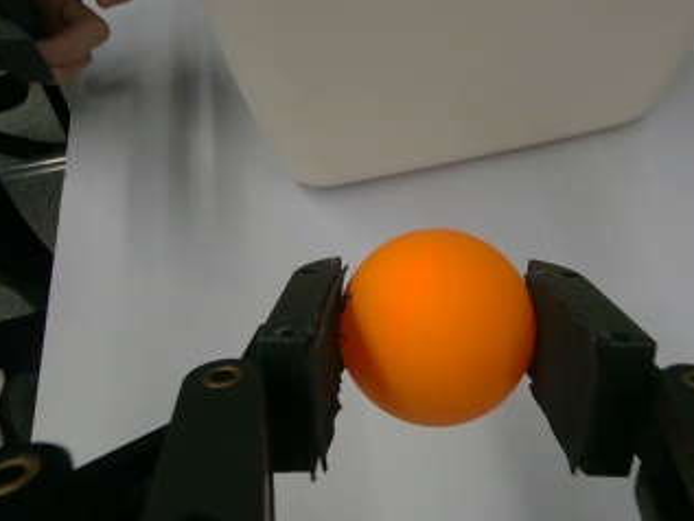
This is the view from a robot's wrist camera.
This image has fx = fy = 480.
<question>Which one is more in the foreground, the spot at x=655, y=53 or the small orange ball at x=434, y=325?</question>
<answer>the small orange ball at x=434, y=325</answer>
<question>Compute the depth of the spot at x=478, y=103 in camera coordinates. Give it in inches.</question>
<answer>9.5 in</answer>
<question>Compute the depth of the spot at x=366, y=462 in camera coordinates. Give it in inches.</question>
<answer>8.7 in</answer>
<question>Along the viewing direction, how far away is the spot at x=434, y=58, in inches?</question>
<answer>8.3 in</answer>
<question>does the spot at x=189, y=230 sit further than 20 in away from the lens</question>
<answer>no</answer>
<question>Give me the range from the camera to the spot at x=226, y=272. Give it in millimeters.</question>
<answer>278 mm</answer>
